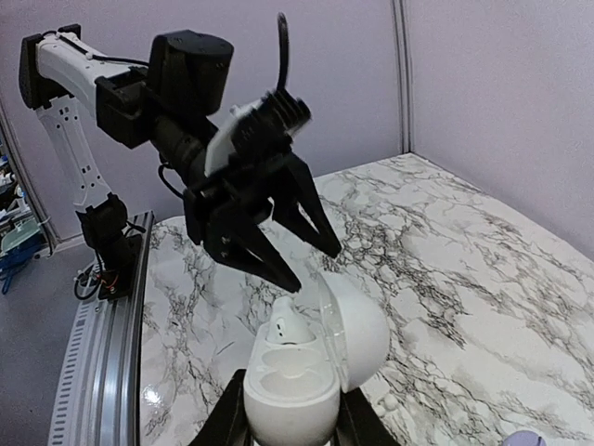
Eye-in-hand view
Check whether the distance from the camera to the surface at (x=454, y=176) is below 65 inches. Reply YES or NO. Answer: YES
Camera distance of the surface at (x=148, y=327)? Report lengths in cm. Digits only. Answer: 42.5
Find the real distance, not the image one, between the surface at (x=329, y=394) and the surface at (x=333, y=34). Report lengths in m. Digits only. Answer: 0.797
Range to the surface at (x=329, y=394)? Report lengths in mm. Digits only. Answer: 64
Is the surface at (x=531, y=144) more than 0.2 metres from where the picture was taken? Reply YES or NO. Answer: YES
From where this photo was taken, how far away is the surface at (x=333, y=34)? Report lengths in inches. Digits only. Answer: 27.0
